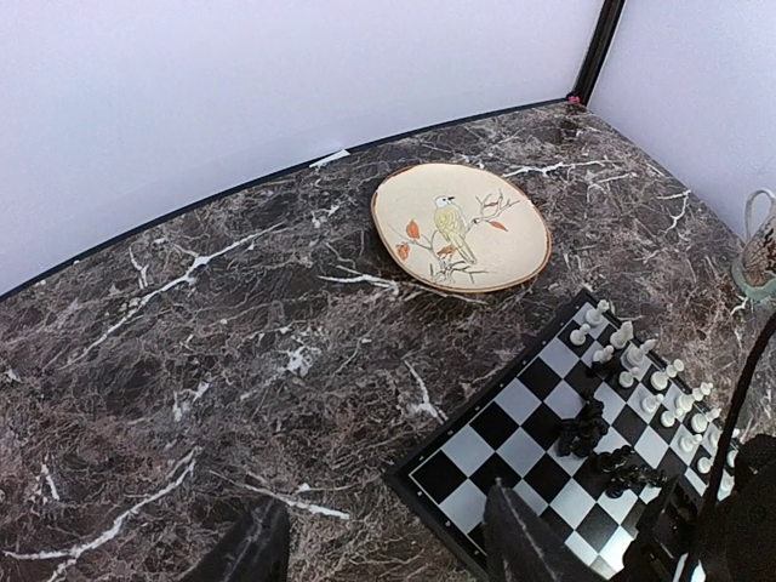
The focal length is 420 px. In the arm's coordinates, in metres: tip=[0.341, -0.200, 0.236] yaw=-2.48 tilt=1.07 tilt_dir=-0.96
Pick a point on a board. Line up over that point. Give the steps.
Board: at (502, 435)
Where the gripper would land: (359, 548)
Offset right in the image: about 0.114 m
Offset up in the image: about 0.085 m
Image right, in the arm's axes = (cos(yaw), sin(yaw)) = (cos(-2.48), sin(-2.48)) = (-0.789, -0.614)
Image up, in the arm's axes = (-sin(yaw), cos(yaw)) = (0.614, -0.789)
Move = offset right * image right + offset up * image up = 0.114 * (-0.789, -0.614) + 0.085 * (0.614, -0.789) = (-0.038, -0.137) m
Target = tip + move = (0.341, -0.200) + (-0.038, -0.137) = (0.303, -0.337) m
Length of the move = sqrt((-0.038)^2 + (-0.137)^2) = 0.142 m
Lined up already (within 0.02 m)? 0.142 >= 0.02, so no
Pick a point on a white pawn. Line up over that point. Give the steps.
White pawn: at (650, 403)
Where the gripper would land: (359, 548)
Offset right in the image: about 0.270 m
Offset up in the image: about 0.100 m
Image right, in the arm's axes = (cos(yaw), sin(yaw)) = (cos(-2.48), sin(-2.48)) = (-0.789, -0.614)
Image up, in the arm's axes = (-sin(yaw), cos(yaw)) = (0.614, -0.789)
Move = offset right * image right + offset up * image up = 0.270 * (-0.789, -0.614) + 0.100 * (0.614, -0.789) = (-0.152, -0.245) m
Target = tip + move = (0.341, -0.200) + (-0.152, -0.245) = (0.189, -0.445) m
Length of the move = sqrt((-0.152)^2 + (-0.245)^2) = 0.288 m
Lined up already (within 0.02 m)? 0.288 >= 0.02, so no
